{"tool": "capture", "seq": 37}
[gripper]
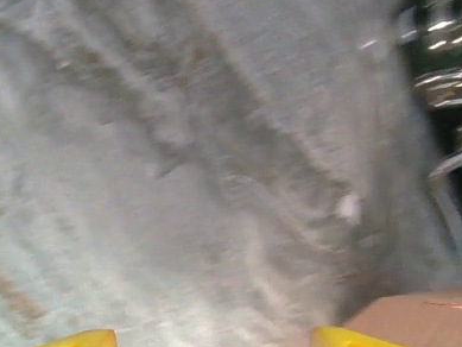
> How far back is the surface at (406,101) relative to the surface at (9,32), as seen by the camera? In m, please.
0.182m.
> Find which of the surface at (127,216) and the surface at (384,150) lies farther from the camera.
The surface at (384,150) is further away.
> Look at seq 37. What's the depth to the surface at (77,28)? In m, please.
I'd estimate 0.163m.
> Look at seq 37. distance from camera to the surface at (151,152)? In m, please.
Around 0.183m.
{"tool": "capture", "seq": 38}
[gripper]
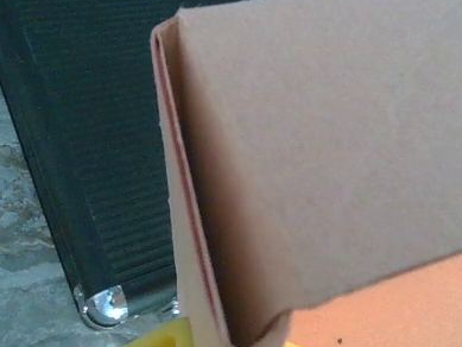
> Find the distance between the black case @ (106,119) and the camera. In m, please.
Somewhere near 0.247m.
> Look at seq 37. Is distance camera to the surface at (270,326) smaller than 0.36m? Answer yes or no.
yes
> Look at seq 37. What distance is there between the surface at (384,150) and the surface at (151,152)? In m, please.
Just about 0.178m.
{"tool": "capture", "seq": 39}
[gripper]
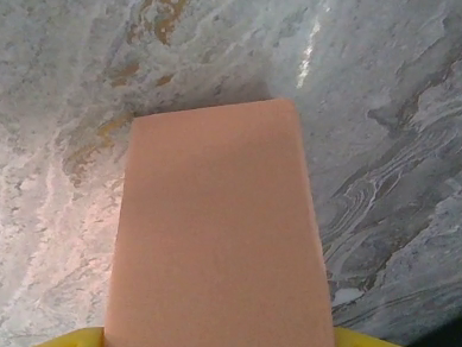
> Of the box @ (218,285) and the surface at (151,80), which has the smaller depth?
The box @ (218,285) is the nearer one.
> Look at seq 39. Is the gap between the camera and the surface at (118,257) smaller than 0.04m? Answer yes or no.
no
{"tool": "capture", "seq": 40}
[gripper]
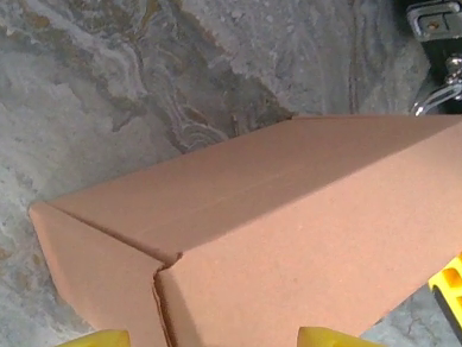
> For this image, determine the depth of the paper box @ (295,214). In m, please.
I'd estimate 0.124m.
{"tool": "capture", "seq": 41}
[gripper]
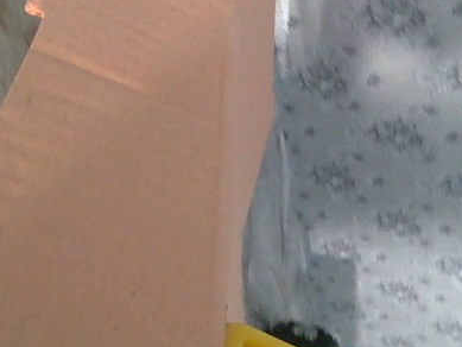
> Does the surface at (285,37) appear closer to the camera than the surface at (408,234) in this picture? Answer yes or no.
yes
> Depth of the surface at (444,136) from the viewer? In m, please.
Somewhere near 0.428m.
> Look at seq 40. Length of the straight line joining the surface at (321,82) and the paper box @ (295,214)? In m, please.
The distance is about 0.171m.
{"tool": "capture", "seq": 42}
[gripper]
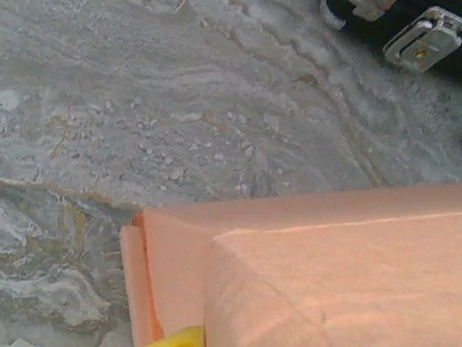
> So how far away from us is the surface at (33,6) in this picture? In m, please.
Estimated at 0.217m.
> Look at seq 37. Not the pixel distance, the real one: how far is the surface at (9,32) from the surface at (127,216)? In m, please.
About 0.075m apart.
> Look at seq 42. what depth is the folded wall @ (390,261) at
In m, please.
0.065m from the camera.
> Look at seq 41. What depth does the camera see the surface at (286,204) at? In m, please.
Around 0.477m.
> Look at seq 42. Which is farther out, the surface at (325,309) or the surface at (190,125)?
The surface at (190,125).
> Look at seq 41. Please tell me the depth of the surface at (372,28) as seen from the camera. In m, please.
0.390m, roughly.
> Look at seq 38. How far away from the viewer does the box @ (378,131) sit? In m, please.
0.059m or so.
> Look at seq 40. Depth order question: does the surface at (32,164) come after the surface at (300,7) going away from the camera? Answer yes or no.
no
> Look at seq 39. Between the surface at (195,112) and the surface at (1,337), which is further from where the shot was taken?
It's the surface at (1,337).
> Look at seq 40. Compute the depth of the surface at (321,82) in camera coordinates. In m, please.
The camera is 0.278m from the surface at (321,82).
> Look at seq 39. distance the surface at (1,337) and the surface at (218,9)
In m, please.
That's roughly 0.179m.
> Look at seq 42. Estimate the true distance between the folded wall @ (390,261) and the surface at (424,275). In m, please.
Looks like 0.005m.
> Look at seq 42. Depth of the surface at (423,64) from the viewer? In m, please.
About 0.250m from the camera.
